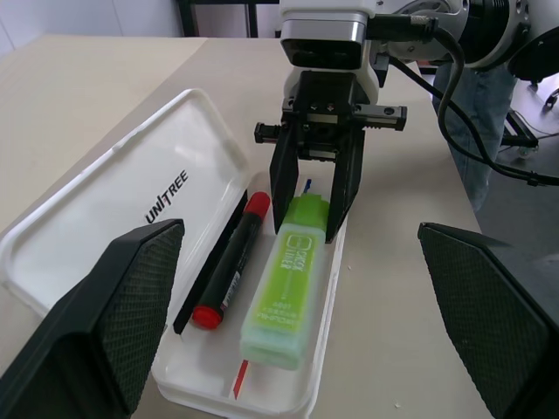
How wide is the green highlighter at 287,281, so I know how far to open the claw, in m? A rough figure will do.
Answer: 0.03
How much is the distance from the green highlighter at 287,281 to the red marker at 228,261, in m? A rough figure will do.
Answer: 0.08
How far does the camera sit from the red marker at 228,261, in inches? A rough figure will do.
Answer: 9
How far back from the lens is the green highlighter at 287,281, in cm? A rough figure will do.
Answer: 18
